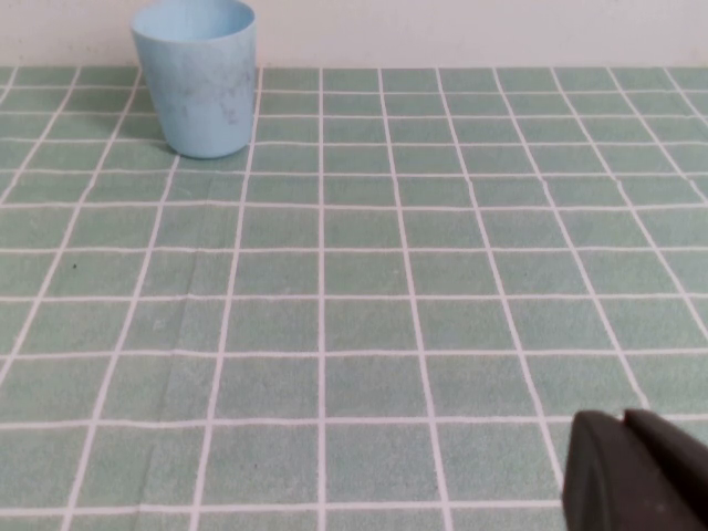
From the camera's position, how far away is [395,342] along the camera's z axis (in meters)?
0.33

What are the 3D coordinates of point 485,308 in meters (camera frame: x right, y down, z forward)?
(0.074, 0.019, 0.356)

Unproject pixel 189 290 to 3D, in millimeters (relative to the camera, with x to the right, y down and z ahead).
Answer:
(-82, 9, 353)

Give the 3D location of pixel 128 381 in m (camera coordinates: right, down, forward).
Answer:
(-0.098, 0.049, 0.306)

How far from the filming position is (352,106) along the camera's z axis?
51.9 centimetres

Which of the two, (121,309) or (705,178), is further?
(705,178)

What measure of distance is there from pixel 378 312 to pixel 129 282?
13.3 centimetres

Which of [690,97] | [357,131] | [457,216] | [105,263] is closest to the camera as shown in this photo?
[105,263]

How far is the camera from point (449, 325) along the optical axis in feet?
1.13

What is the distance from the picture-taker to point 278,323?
0.34 meters

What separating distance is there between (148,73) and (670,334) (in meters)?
0.34

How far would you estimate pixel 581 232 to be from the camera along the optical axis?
41.1 cm

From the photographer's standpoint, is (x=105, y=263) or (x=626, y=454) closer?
(x=626, y=454)

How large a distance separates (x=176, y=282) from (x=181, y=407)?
0.08m

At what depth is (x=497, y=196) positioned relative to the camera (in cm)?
43.7

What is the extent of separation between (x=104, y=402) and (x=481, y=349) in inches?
7.05

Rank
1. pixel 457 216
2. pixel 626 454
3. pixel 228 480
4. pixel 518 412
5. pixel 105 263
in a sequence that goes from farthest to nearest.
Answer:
1. pixel 457 216
2. pixel 105 263
3. pixel 518 412
4. pixel 228 480
5. pixel 626 454

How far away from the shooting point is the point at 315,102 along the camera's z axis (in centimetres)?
52.1

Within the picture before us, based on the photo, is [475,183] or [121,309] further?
[475,183]

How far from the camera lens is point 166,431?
28.6cm

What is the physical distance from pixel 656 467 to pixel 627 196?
38.8 centimetres

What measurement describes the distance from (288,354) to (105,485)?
3.88 inches

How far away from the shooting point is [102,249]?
14.80 inches
